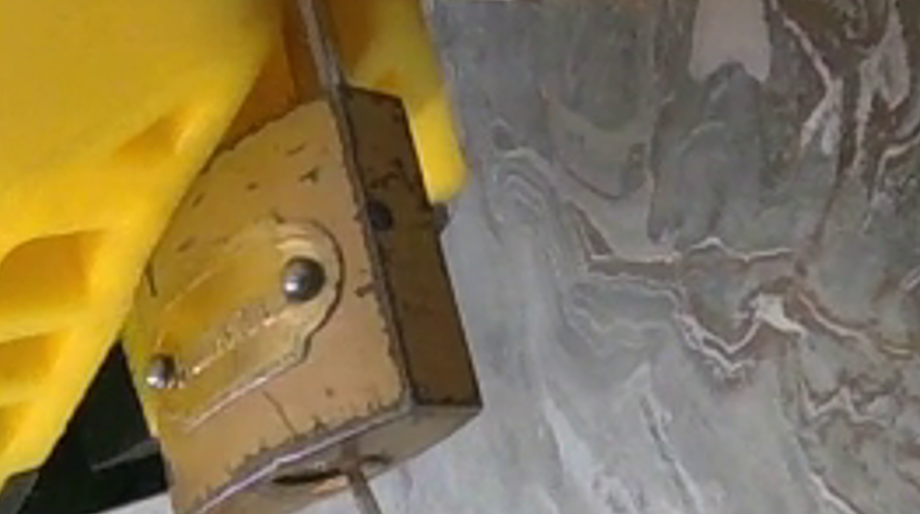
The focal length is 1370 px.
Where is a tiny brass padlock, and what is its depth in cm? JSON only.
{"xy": [295, 330], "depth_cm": 10.0}
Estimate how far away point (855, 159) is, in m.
0.135
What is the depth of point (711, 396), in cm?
16.5
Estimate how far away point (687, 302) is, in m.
0.172
